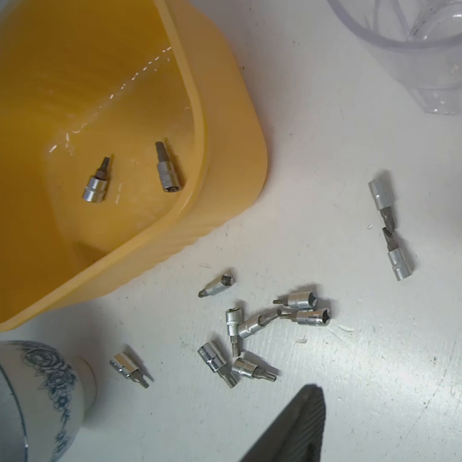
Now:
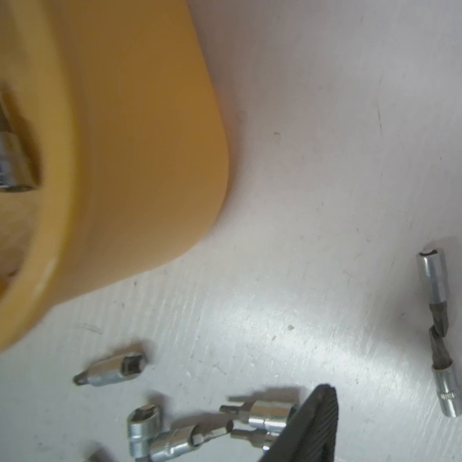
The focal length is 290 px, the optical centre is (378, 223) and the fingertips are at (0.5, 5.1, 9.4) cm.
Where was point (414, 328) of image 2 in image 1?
[377, 232]
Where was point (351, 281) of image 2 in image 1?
[338, 210]
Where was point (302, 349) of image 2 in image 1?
[315, 258]
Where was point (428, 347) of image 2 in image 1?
[384, 241]
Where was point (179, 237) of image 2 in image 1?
[242, 190]
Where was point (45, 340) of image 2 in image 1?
[183, 277]
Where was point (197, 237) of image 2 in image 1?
[255, 197]
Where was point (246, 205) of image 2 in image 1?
[278, 178]
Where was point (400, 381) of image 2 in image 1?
[373, 268]
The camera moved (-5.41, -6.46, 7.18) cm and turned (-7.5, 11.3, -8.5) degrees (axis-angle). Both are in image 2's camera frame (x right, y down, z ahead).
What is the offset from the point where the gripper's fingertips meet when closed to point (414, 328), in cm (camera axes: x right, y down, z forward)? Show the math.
Same point in image 1: (377, 232)
Lens distortion: small
With the camera's turn undone = (377, 232) rotated by (7.5, -11.3, 8.5) degrees = (321, 189)
Parallax in y = 189 − 328 = -139 px
Pixels from centre = 189 − 223 = -34 px
Depth = (focal length × move down − pixels from centre × move ahead) ÷ parallax = (290 × (-6.46) − (-34) × 7.18) ÷ (-139) = (-1873.4 − (-244.12)) ÷ (-139) = -1629.28 ÷ (-139) = 11.7 cm
Right of the camera ≈ 1.4 cm
Down from the camera ≈ 4.0 cm
From the fingertips = (right, down, depth) − fingertips = (1.4, 4.0, 11.7) − (0.5, 5.1, 9.4) = (0.9, -1.1, 2.3) cm
Would closing now pinch that exact spot? no
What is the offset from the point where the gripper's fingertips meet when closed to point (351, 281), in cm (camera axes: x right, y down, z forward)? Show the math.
Same point in image 1: (338, 210)
Lens distortion: small
With the camera's turn undone = (338, 210) rotated by (7.5, -11.3, 8.5) degrees = (282, 159)
Parallax in y = 159 − 281 = -122 px
Pixels from centre = 159 − 223 = -64 px
Depth = (focal length × move down − pixels from centre × move ahead) ÷ parallax = (290 × (-6.46) − (-64) × 7.18) ÷ (-122) = (-1873.4 − (-459.52)) ÷ (-122) = -1413.88 ÷ (-122) = 11.6 cm
Right of the camera = (x − centre x) × depth ÷ focal length = (351 − 378) × 11.6 ÷ 290 = -1.1 cm
Down from the camera = (y − centre y) × depth ÷ focal length = (281 − 223) × 11.6 ÷ 290 = 2.3 cm
From the fingertips = (right, down, depth) − fingertips = (-1.1, 2.3, 11.6) − (0.5, 5.1, 9.4) = (-1.6, -2.8, 2.2) cm
Would closing now pinch that exact spot? no
